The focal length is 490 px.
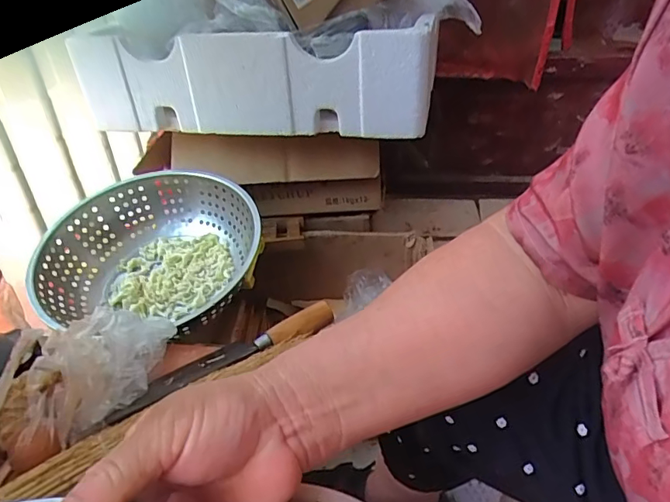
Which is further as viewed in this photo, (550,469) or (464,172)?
(464,172)

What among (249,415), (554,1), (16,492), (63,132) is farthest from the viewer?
(554,1)

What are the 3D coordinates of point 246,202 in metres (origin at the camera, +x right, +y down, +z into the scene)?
(-0.139, -0.077, 0.770)

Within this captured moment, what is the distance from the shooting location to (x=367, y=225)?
96.1 cm

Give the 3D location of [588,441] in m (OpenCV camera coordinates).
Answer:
(0.185, 0.139, 0.354)

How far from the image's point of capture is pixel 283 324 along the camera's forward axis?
57.2 cm

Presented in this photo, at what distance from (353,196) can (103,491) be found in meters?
0.77

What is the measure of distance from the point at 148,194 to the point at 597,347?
28.63 inches

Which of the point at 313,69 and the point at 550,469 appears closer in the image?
the point at 550,469

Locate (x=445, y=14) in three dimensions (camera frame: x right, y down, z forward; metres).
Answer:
(0.189, -0.406, 0.835)

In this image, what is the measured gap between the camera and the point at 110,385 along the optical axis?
1.663 ft

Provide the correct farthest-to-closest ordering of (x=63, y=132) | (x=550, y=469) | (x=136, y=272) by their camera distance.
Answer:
(x=63, y=132) → (x=136, y=272) → (x=550, y=469)

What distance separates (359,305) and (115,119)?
21.92 inches

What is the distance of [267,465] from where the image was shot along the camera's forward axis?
240 millimetres

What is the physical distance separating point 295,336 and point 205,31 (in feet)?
1.61

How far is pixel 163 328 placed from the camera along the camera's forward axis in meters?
0.57

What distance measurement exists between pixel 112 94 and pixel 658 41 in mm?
821

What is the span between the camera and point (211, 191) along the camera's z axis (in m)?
0.83

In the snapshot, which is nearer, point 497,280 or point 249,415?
point 249,415

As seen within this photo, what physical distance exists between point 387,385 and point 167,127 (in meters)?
0.73

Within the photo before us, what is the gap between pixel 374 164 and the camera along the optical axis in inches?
34.29

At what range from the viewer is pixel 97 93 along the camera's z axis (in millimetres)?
833

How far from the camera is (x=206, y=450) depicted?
222mm
